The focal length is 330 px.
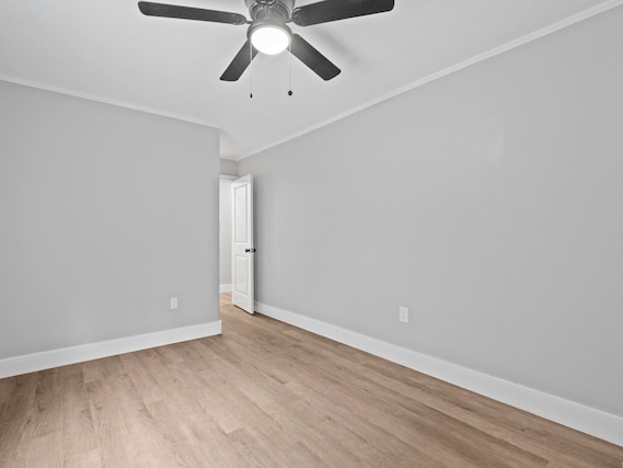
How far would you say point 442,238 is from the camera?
2.67 m

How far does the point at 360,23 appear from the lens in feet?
6.79

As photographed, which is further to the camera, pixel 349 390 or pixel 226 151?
pixel 226 151

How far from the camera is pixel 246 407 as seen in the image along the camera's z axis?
2194mm

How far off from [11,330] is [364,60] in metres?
3.58

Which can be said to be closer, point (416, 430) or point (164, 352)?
point (416, 430)

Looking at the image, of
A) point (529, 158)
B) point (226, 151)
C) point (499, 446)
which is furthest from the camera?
point (226, 151)

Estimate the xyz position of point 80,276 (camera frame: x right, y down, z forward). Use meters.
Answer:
(-2.14, 0.39, 3.00)

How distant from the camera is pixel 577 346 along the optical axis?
2006mm

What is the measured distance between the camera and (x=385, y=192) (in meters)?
3.12

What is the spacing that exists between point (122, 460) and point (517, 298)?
8.33ft

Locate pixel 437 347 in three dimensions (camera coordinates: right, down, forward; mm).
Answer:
(1022, 925, 2698)

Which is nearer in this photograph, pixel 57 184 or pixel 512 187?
pixel 512 187

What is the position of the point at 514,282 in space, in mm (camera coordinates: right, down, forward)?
(1381, 328, 2275)

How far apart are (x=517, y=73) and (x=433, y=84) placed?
632 millimetres

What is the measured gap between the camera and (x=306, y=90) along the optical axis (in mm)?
2990

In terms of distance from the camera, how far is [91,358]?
3.02 metres

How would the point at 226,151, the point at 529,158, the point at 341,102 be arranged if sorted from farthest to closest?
the point at 226,151 > the point at 341,102 > the point at 529,158

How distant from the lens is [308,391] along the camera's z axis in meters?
2.42

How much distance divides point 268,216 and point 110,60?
265 cm

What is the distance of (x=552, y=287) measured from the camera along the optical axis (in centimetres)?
211

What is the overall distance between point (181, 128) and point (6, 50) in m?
1.51

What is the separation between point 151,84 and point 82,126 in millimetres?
826
